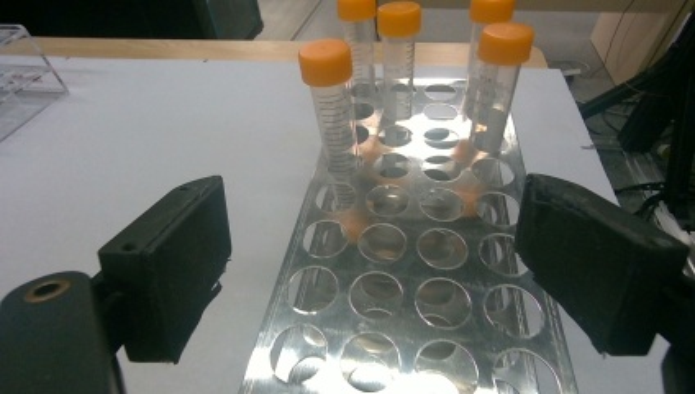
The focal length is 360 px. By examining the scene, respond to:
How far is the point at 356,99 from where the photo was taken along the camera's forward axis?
21.9cm

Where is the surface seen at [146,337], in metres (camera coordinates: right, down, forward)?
(-0.040, 0.028, 0.070)

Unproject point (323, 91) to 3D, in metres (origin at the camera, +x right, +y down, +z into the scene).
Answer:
(-0.009, -0.044, 0.146)

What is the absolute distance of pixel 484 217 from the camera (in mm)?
147

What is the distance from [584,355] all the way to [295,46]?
46.3 cm

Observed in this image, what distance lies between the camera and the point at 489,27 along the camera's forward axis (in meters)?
0.15

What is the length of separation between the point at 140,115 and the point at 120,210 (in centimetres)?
13.4

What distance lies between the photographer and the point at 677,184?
1.03 meters

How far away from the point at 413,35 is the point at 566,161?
0.18m

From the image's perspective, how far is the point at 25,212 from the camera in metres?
0.28

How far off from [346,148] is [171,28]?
1.58m

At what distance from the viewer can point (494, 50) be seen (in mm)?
145

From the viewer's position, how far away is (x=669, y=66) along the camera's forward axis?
1.01 m

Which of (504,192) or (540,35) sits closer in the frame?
(504,192)

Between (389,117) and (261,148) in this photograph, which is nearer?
(389,117)

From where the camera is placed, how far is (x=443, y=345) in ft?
0.39

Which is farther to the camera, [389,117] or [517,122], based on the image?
[517,122]

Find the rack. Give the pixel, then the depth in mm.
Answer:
(410, 327), 121 mm
